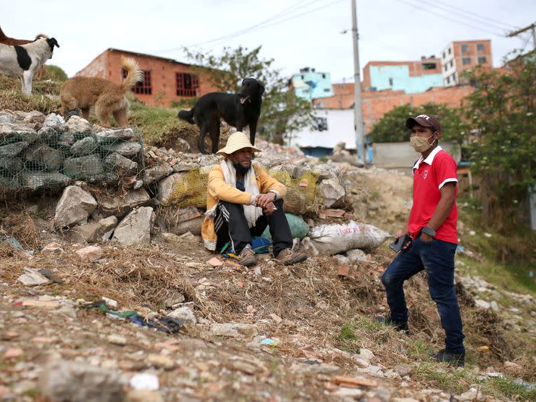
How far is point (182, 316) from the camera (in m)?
3.186
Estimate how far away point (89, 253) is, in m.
4.012
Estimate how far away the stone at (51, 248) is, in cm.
432.8
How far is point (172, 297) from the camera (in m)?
3.596
